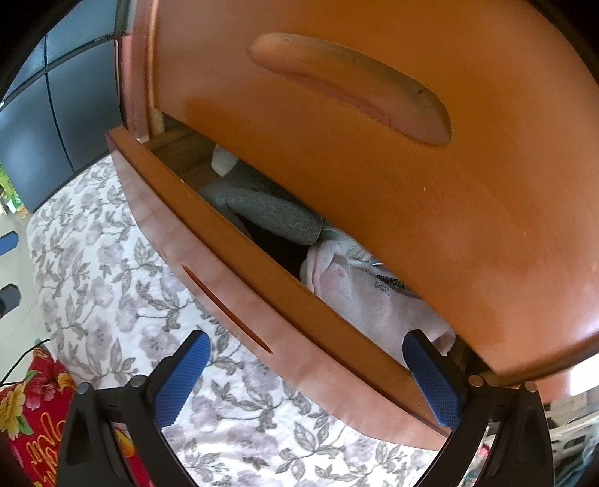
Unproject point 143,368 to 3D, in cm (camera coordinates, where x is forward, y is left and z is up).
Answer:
(26.3, 24.6, -16.0)

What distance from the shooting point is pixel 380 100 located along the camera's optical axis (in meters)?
0.065

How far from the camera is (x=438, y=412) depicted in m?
0.062

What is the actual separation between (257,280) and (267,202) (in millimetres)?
73

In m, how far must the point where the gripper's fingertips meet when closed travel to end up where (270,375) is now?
0.233

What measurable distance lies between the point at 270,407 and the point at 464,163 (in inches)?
13.94

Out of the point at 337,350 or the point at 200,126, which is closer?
the point at 337,350

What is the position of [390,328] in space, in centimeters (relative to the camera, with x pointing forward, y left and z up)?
(16.8, -6.9, -5.1)

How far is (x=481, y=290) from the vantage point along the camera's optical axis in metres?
0.085

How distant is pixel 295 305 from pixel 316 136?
0.248 ft

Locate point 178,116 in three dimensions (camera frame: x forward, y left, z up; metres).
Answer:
(0.140, 0.104, 0.122)

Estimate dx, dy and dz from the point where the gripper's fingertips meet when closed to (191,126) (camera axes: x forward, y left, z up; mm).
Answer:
(10, 88, 143)

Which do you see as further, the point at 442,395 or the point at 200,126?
the point at 200,126

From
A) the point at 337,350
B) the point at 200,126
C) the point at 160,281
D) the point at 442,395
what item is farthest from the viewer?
the point at 160,281

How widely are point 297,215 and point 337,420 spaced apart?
0.322 metres

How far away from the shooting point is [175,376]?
73 millimetres

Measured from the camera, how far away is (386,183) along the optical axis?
87 mm

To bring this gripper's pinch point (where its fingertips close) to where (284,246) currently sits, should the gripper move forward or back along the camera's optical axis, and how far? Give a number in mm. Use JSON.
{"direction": "forward", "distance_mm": 35}

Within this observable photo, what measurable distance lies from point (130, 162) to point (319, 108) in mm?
145

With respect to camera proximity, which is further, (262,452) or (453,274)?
(262,452)

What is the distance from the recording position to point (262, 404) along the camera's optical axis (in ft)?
0.953

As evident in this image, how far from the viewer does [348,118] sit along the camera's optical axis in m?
0.078

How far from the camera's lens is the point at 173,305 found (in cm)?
32.6

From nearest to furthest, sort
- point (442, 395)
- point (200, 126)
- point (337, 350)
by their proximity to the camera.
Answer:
point (442, 395) → point (337, 350) → point (200, 126)

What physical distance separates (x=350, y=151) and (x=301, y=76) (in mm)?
41

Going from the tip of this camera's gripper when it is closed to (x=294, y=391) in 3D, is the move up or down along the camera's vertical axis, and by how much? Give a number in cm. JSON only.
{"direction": "down", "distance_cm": 15.7}

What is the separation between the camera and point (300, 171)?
0.110 metres
